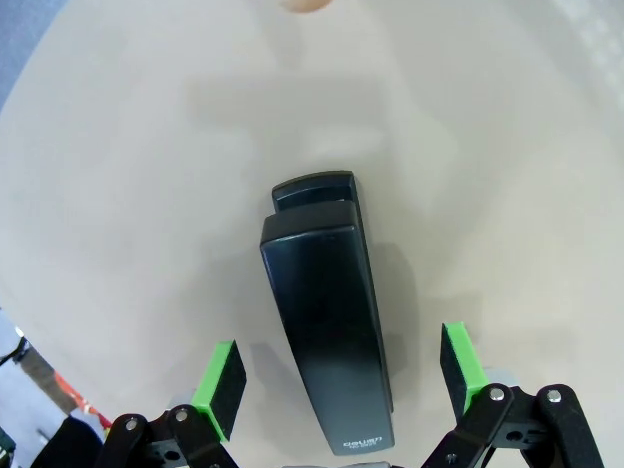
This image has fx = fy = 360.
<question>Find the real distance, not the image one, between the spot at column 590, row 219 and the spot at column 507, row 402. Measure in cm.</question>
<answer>11.1</answer>
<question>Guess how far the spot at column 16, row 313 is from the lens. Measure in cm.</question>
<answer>17.1</answer>
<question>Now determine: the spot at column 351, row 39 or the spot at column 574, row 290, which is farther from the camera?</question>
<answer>spot at column 574, row 290</answer>
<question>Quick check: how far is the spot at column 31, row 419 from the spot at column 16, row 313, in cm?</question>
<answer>226.8</answer>
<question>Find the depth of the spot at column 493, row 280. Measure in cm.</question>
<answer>15.0</answer>
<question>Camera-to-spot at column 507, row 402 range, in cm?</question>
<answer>8.7</answer>
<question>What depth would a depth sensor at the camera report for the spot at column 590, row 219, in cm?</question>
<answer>14.0</answer>
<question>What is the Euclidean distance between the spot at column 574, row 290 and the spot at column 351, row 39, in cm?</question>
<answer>15.9</answer>
